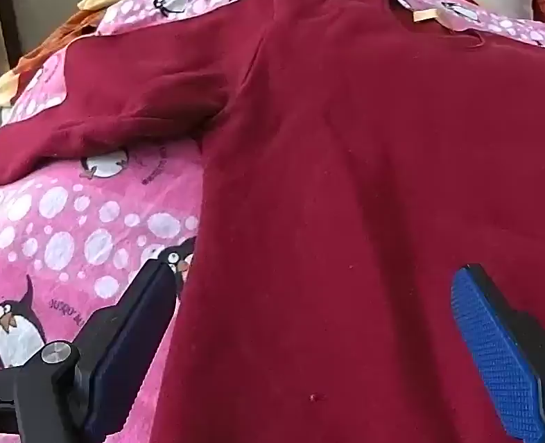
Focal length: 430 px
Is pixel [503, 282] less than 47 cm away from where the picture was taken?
yes
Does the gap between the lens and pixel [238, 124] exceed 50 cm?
no
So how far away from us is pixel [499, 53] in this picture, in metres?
0.32 m
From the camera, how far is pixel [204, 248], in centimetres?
23 cm
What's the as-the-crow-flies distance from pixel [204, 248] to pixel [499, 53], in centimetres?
30 cm
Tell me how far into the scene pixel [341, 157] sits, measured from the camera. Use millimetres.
264 mm
